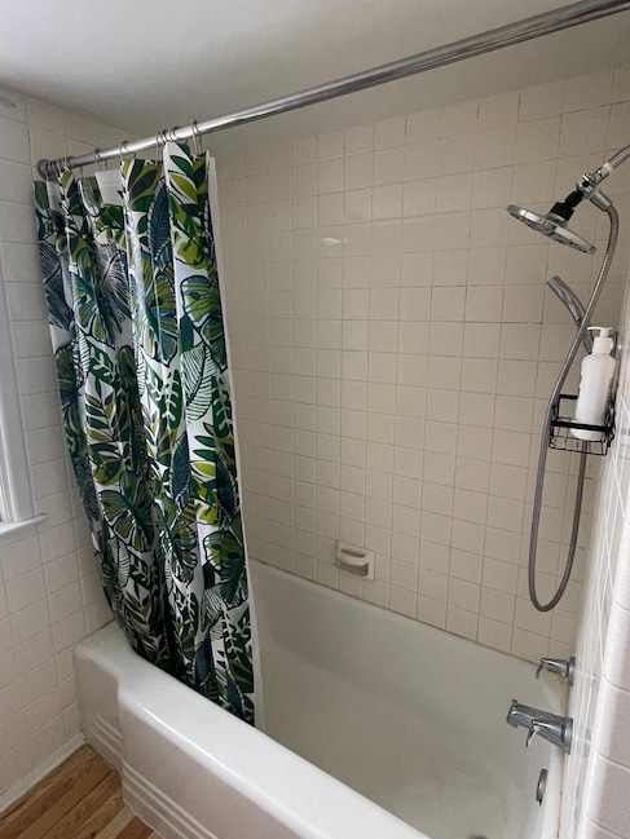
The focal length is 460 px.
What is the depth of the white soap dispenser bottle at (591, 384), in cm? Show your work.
Edge pixels: (606, 328), (587, 441)
Actual size: about 23.3 cm
Size in the image = sqrt((606 - 587)^2 + (441 - 328)^2) = 115 px
Distance from the camera = focal length * actual size / size in the image = 460 * 23.3 / 115 = 93.2 cm
